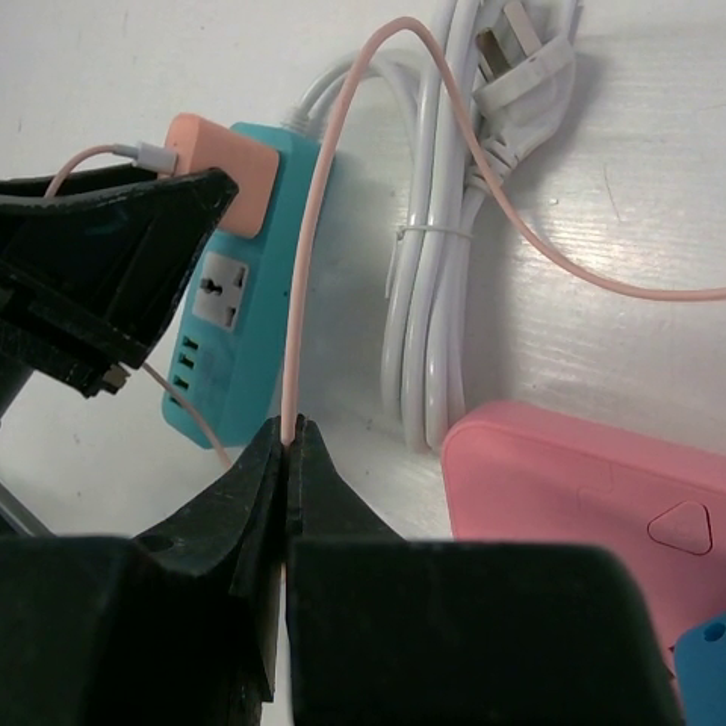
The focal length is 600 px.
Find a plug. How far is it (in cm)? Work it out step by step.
Position in the image: (522, 99)
Edge pixels: (480, 88), (572, 88)
Apparent span = 572 - 480 = 92 px
True span ~ 3.3 cm
Depth = focal length * true span / apparent span = 600 * 3.3 / 92 = 21.5 cm
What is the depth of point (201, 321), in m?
0.298
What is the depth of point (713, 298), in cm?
18.5
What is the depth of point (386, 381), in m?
0.219
